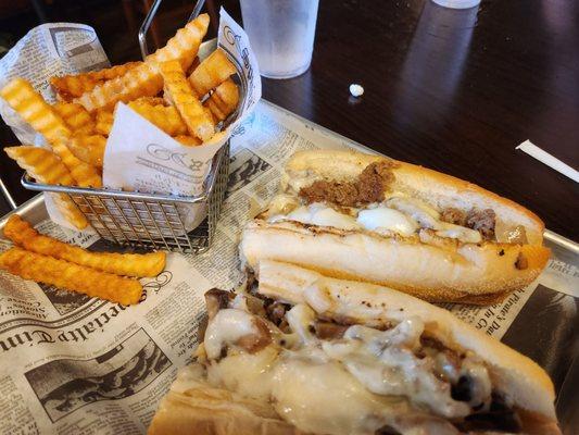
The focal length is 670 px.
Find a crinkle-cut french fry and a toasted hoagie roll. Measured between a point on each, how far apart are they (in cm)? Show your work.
Crinkle-cut french fry: pixel (84, 255), depth: about 34.5 cm
Toasted hoagie roll: pixel (397, 228), depth: about 32.6 cm
Gap in the image plane: about 15.8 cm
Depth gap = 34.5 - 32.6 = 1.9 cm
Distance = sqrt(gap in the image plane^2 + depth gap^2) = sqrt(15.8^2 + 1.9^2) = 15.9 cm
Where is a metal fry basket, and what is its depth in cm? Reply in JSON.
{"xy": [150, 211], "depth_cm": 34.4}
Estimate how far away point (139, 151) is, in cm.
31.6
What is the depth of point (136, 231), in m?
0.36
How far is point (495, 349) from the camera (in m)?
0.28
